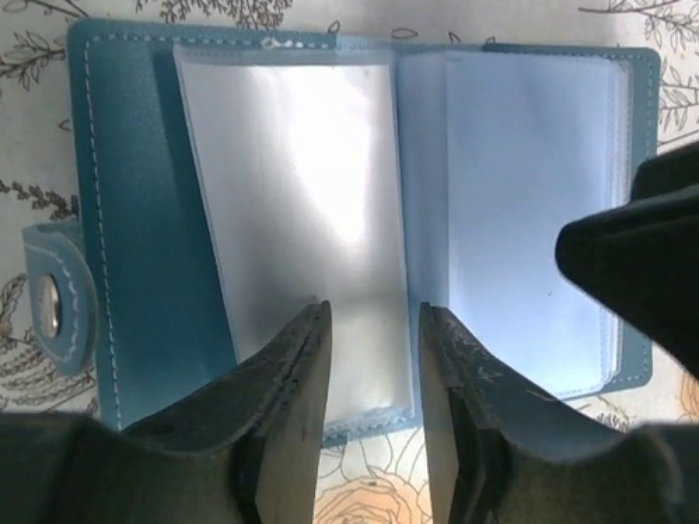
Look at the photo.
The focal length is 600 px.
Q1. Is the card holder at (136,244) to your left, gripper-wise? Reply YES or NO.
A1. YES.

